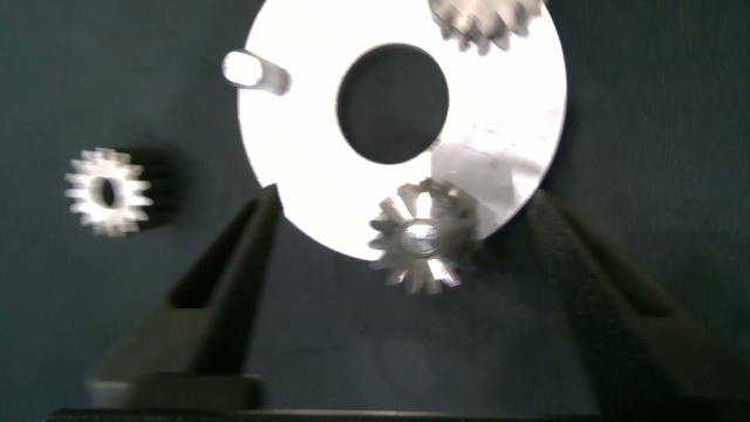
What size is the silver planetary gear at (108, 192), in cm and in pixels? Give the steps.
Real span ≈ 4.5 cm
Opposite edges: (66, 192), (164, 192)
Apparent span = 164 - 66 = 98 px
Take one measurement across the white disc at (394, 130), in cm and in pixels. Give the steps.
Real span ≈ 13.6 cm
Opposite edges: (241, 130), (560, 130)
Apparent span = 560 - 241 = 319 px
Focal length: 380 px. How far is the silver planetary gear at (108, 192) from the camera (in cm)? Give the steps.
Depth = focal length * real span / apparent span = 380 * 4.5 / 98 = 17.4 cm
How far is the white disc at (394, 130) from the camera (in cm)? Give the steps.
Depth = focal length * real span / apparent span = 380 * 13.6 / 319 = 16.2 cm
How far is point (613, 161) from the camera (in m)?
0.151
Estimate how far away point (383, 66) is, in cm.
16.2
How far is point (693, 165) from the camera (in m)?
0.146
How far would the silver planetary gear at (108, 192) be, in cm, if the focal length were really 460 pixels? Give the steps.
Depth = focal length * real span / apparent span = 460 * 4.5 / 98 = 21.1 cm
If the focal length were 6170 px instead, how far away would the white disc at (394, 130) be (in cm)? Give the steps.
Depth = focal length * real span / apparent span = 6170 * 13.6 / 319 = 263.0 cm
